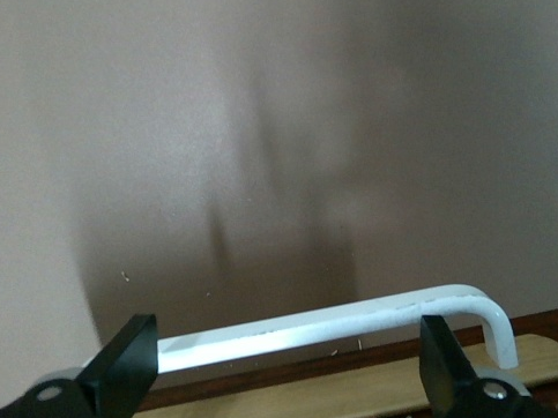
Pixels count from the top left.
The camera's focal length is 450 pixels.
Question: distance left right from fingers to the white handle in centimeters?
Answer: right 2.5 centimetres

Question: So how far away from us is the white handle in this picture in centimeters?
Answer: 16.6 centimetres

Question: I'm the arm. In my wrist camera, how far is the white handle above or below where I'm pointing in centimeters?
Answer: up 0.2 centimetres

